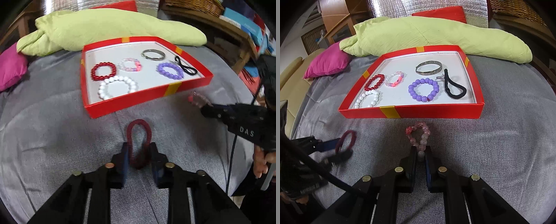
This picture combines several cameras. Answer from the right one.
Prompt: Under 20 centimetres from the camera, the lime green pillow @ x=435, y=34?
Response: No.

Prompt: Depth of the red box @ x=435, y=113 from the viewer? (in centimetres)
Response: 14.0

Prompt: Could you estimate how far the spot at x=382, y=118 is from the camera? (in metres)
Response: 0.171

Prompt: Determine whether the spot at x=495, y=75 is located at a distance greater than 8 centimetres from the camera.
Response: Yes.

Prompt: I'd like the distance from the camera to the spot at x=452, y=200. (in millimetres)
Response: 47

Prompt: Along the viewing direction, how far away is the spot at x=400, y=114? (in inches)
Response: 6.0

